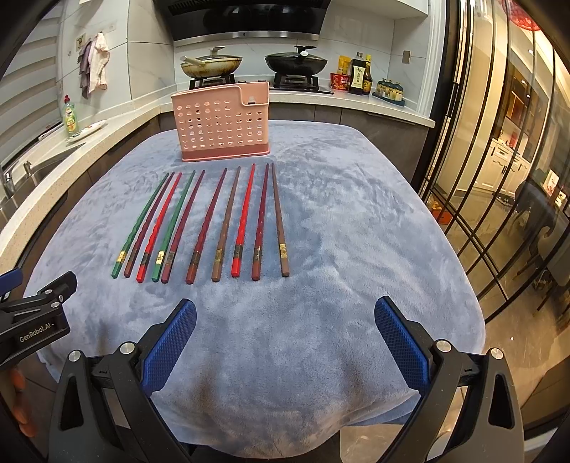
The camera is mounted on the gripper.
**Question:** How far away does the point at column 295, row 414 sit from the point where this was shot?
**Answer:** around 12.7 centimetres

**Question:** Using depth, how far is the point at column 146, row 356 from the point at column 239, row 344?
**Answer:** around 11.5 centimetres

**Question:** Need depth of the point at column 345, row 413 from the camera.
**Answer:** around 12.7 centimetres

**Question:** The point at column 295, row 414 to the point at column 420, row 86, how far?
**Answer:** around 142.2 centimetres

